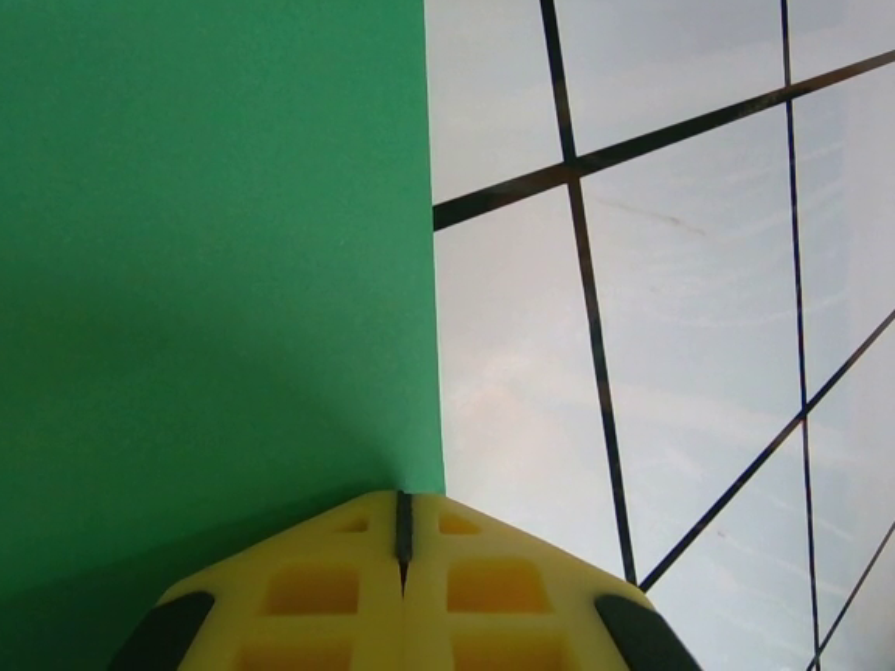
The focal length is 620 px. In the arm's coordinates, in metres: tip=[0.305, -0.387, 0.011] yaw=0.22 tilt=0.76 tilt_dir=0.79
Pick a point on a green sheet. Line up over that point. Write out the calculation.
Green sheet: pixel (168, 317)
Where the gripper would land: (395, 521)
Gap right in the image: about -0.034 m
Gap up in the image: about 0.033 m
Image right, in the arm's axes = (cos(yaw), sin(yaw)) = (cos(0.22), sin(0.22)) = (0.976, 0.218)
Image up, in the arm's axes = (-sin(yaw), cos(yaw)) = (-0.218, 0.976)
Move = gap right * image right + gap up * image up = -0.034 * (0.976, 0.218) + 0.033 * (-0.218, 0.976) = (-0.040, 0.025) m
New position = tip + move = (0.305, -0.387) + (-0.040, 0.025) = (0.265, -0.362) m
Length of the move = sqrt((-0.040)^2 + 0.025^2) = 0.047 m
Already lined up (within 0.02 m)? 0.047 >= 0.02, so no
